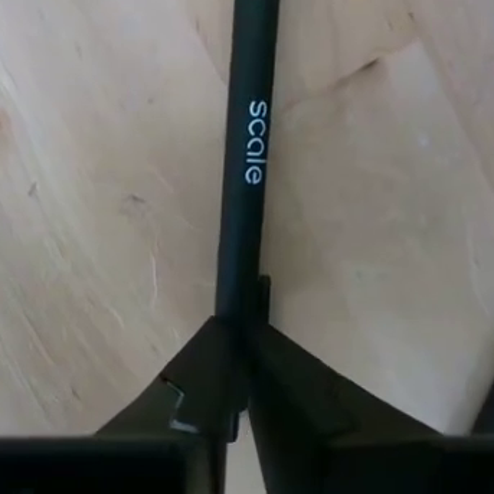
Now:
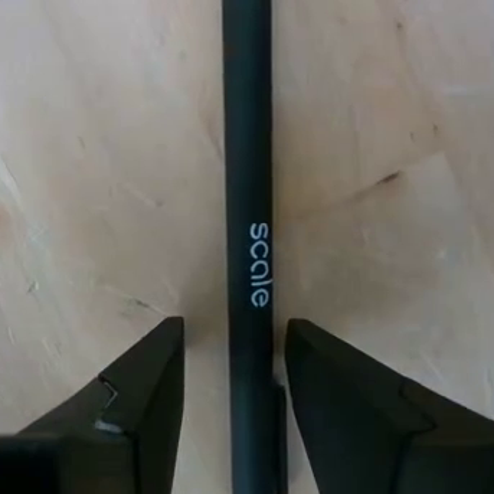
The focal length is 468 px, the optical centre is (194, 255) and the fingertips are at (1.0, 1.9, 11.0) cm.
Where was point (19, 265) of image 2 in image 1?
[20, 167]
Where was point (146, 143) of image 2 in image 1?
[137, 42]
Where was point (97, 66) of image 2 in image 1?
out of view
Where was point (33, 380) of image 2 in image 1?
[36, 281]
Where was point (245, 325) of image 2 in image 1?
[237, 209]
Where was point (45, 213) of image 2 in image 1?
[44, 115]
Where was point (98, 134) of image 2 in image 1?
[93, 36]
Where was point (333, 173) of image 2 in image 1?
[315, 59]
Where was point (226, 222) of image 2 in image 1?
[228, 102]
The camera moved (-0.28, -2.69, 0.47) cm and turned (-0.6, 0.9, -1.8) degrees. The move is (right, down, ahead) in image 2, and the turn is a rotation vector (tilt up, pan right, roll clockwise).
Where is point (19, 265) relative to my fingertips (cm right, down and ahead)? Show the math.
Same point in image 1: (20, 167)
Lens distortion: small
Without the rotation = (20, 167) rotated by (0.6, -0.9, 1.8) degrees = (14, 156)
Parallax in y = 156 - 265 = -109 px
Pixels from centre = 156 - 255 = -99 px
Depth = (focal length * move down - pixels from centre * move ahead) / parallax = (468 * (-2.69) - (-99) * 0.47) / (-109) = (-1258.92 - (-46.53)) / (-109) = -1212.39 / (-109) = 11.1 cm
Right of the camera = (x - centre x) * depth / focal length = (19 - 194) * 11.1 / 468 = -4.2 cm
Down from the camera = (y - centre y) * depth / focal length = (265 - 255) * 11.1 / 468 = 0.2 cm
Offset = (right, down, depth) - fingertips = (-4.2, 0.2, 11.1) - (1.0, 1.9, 11.0) = (-5.2, -1.7, 0.1) cm
If I closed now, would that point be between the fingertips? no
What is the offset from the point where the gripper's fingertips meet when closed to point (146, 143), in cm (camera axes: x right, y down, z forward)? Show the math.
Same point in image 1: (137, 42)
Lens distortion: small
Without the rotation = (137, 42) rotated by (0.6, -0.9, 1.8) degrees = (136, 34)
Parallax in y = 34 - 143 = -109 px
Pixels from centre = 34 - 255 = -221 px
Depth = (focal length * move down - pixels from centre * move ahead) / parallax = (468 * (-2.69) - (-221) * 0.47) / (-109) = (-1258.92 - (-103.87)) / (-109) = -1155.05 / (-109) = 10.6 cm
Right of the camera = (x - centre x) * depth / focal length = (146 - 194) * 10.6 / 468 = -1.1 cm
Down from the camera = (y - centre y) * depth / focal length = (143 - 255) * 10.6 / 468 = -2.5 cm
Offset = (right, down, depth) - fingertips = (-1.1, -2.5, 10.6) - (1.0, 1.9, 11.0) = (-2.1, -4.4, -0.4) cm
If I closed now, would that point be between the fingertips? no
